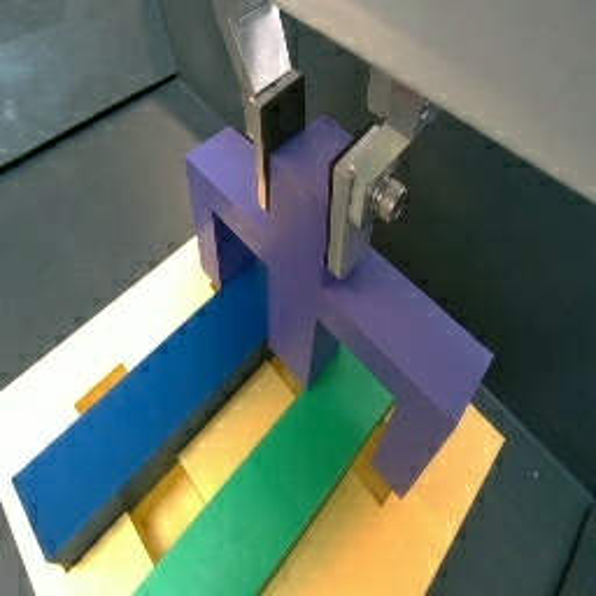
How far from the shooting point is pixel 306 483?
0.179m

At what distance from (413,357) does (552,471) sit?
21.9 centimetres

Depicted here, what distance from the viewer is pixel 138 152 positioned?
402mm

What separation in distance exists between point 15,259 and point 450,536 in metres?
0.385

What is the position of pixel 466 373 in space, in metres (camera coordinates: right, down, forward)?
(0.063, 0.021, 0.131)

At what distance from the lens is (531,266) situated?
249mm

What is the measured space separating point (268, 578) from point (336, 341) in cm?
9.3

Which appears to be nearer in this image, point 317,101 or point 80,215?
point 317,101

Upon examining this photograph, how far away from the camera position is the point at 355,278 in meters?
0.150

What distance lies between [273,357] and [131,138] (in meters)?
0.292

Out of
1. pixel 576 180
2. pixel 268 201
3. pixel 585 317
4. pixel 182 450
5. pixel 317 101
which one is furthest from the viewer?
pixel 317 101

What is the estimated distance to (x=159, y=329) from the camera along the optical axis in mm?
245

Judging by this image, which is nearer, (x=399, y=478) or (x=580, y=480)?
(x=399, y=478)

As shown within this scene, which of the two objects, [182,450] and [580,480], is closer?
[182,450]

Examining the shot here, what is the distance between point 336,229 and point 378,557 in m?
0.142

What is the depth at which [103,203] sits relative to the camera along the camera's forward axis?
0.365 metres

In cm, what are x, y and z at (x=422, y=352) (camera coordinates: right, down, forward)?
(4.9, 1.5, 13.5)

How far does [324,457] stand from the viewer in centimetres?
18.6

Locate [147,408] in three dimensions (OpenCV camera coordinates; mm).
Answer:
(-76, 44, 192)

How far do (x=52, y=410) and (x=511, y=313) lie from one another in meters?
0.313

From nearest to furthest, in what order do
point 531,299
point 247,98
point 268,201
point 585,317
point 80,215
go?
1. point 247,98
2. point 268,201
3. point 585,317
4. point 531,299
5. point 80,215

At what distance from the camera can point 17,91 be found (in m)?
0.380

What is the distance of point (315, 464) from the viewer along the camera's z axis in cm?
18.4
